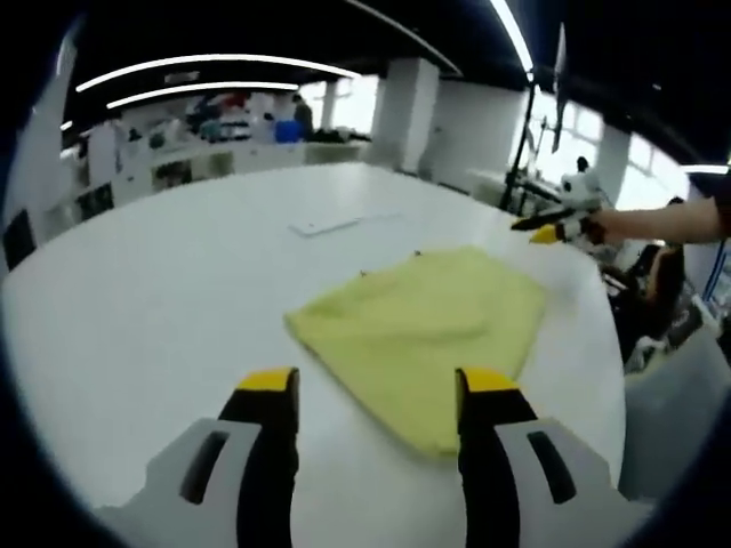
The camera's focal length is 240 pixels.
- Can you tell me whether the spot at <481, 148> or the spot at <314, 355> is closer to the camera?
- the spot at <314, 355>
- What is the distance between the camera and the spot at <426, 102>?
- 3.66 metres
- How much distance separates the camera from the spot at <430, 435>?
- 0.15 metres
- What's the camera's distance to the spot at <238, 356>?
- 0.18 metres
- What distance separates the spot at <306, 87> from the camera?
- 4.84 metres
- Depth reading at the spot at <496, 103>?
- 3.46 metres
